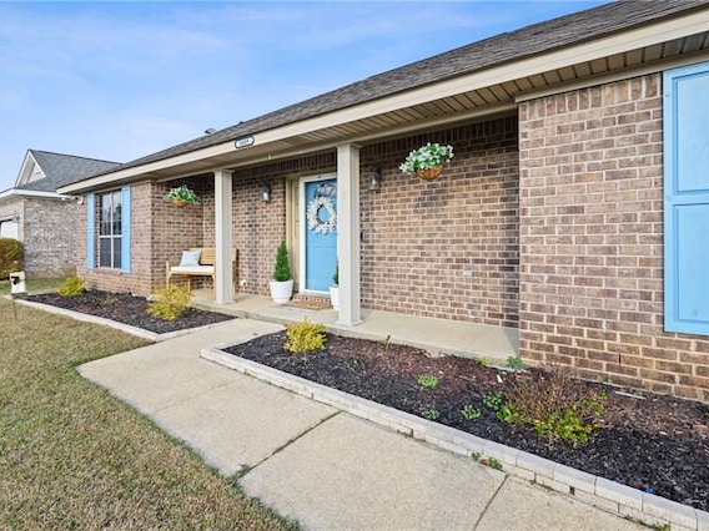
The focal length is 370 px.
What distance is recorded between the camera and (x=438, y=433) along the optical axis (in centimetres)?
239

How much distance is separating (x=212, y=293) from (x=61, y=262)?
1076 centimetres

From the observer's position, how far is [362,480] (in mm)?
2072

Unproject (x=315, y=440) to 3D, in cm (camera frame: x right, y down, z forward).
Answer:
(-26, 118, 250)

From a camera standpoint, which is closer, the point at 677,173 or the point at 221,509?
the point at 221,509

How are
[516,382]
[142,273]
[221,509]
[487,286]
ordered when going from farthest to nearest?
[142,273] → [487,286] → [516,382] → [221,509]

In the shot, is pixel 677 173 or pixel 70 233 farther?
pixel 70 233

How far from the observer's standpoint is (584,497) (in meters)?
1.87

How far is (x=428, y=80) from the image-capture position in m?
3.62

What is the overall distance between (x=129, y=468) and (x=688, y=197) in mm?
4190

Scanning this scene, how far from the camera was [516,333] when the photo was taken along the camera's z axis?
444cm

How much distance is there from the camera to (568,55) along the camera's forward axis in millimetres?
2876

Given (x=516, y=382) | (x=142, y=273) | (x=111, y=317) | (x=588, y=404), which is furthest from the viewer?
(x=142, y=273)

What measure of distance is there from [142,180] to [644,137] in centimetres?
856

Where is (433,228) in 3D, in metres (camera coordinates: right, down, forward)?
(1.14, -0.53, 5.29)

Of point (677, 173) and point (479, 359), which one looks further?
point (479, 359)

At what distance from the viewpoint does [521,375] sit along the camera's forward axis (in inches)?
127

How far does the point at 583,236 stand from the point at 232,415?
10.7 ft

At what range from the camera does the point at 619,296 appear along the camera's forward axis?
3.02 m

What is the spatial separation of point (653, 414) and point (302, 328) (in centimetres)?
311

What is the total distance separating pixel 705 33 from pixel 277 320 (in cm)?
512

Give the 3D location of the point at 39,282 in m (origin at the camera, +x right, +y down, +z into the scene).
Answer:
(-10.78, 0.58, 12.71)

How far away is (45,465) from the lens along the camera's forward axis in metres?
2.24
